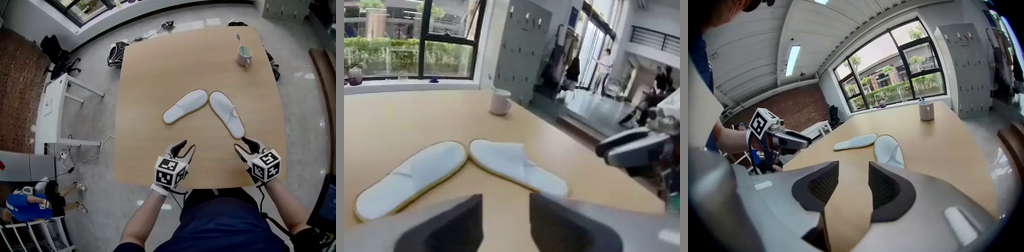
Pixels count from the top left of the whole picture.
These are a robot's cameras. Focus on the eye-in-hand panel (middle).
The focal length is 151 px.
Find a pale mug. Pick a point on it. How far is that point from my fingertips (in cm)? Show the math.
Where the fingertips would meet: pixel (508, 188), depth ≈ 11.0 cm
Pale mug: pixel (501, 102), depth ≈ 60.6 cm
Ahead = object depth - fingertip depth = 60.6 - 11.0 = 49.6 cm
Right of the fingertips ≈ 0.5 cm
Down from the fingertips ≈ -11.9 cm
Total distance = √(ahead² + right² + down²) = √(49.6² + 0.5² + (-11.9)²) = 51.0 cm
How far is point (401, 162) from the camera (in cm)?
30.5
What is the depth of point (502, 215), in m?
0.25
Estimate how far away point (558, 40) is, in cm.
271.3
